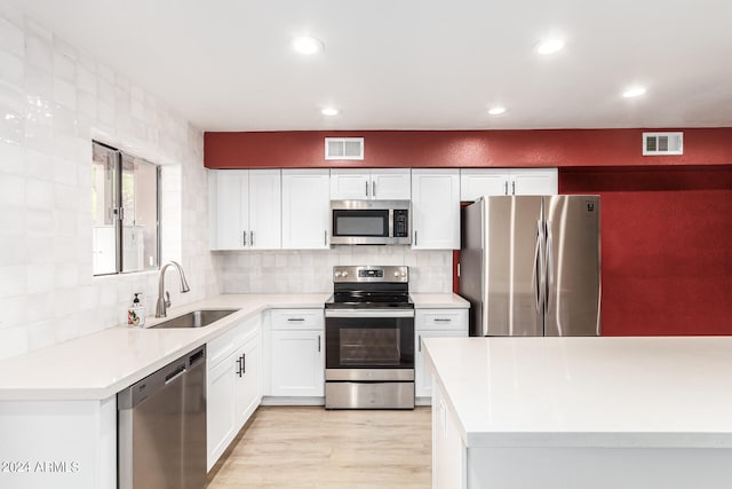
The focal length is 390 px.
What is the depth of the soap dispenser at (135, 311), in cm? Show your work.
Opposite edges: (136, 292), (136, 326)
Actual size ≈ 20.1 cm
Size in pixels = 326 − 292 = 34 px
Distance from the camera = focal length × actual size ÷ size in pixels = 390 × 20.1 ÷ 34 = 230.6 cm
